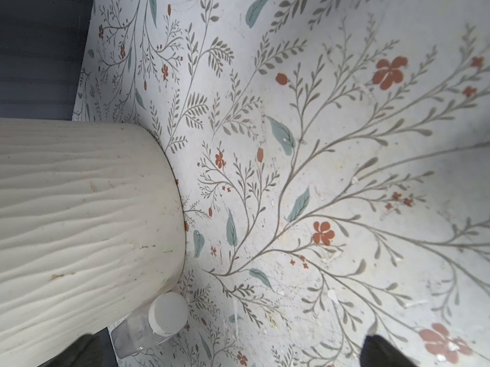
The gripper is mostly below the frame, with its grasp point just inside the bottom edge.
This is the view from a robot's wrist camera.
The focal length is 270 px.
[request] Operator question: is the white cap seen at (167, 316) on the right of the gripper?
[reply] No.
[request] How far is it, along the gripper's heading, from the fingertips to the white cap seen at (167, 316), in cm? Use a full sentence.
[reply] To be level with the white cap seen at (167, 316), the gripper must still advance 13.6cm.
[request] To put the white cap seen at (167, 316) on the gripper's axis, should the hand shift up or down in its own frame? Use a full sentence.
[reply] In gripper coordinates, the vertical direction toward the white cap seen at (167, 316) is down.
